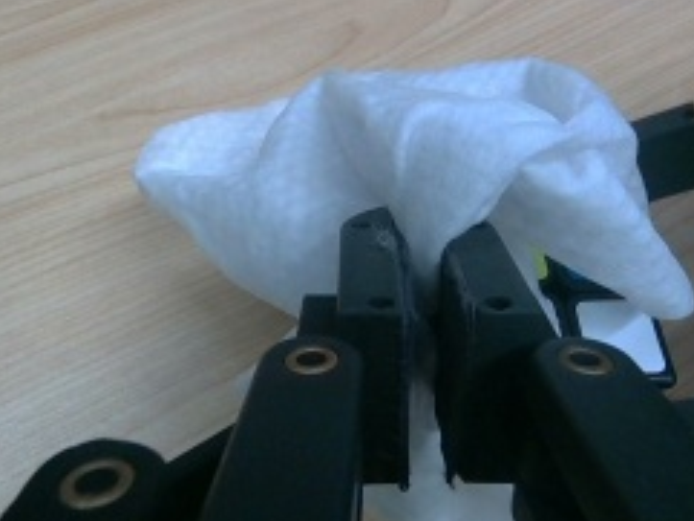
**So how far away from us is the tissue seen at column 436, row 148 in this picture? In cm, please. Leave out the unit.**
9.6

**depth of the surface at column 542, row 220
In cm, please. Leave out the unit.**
9.9

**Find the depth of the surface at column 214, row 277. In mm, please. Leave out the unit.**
177

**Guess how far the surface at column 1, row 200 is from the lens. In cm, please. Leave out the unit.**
18.4

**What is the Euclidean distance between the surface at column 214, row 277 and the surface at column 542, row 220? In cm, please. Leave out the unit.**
10.4

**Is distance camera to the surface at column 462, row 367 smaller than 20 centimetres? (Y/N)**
Y

